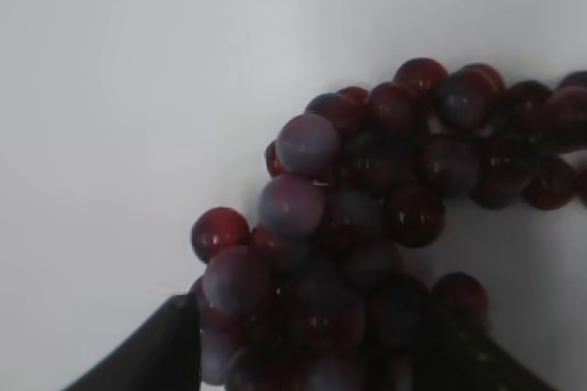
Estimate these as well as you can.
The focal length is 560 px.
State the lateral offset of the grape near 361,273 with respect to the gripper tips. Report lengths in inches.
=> 0.6 inches to the right
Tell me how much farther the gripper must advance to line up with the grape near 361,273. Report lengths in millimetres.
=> 32 millimetres
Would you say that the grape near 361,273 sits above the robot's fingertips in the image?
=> yes
